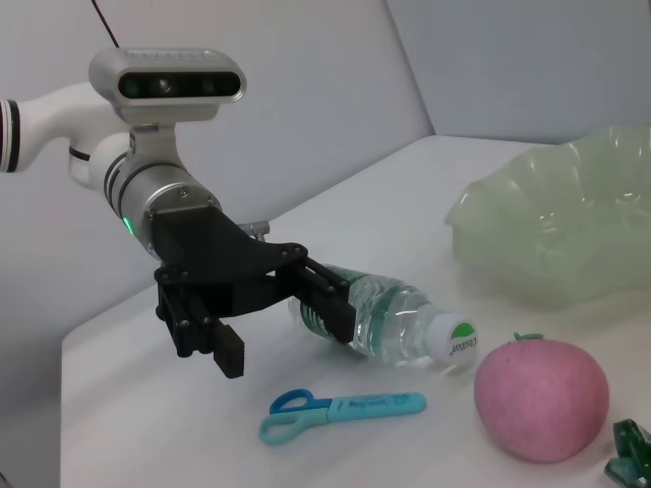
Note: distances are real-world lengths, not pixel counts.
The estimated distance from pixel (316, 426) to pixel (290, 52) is 57.5cm.
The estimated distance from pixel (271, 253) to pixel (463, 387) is 16.1cm.
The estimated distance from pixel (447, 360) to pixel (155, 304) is 47.9cm.
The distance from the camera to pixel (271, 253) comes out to 34.2cm.
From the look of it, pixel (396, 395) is 41.0cm from the camera.
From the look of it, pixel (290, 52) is 84.7cm from the camera.
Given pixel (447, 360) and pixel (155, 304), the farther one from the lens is pixel (155, 304).
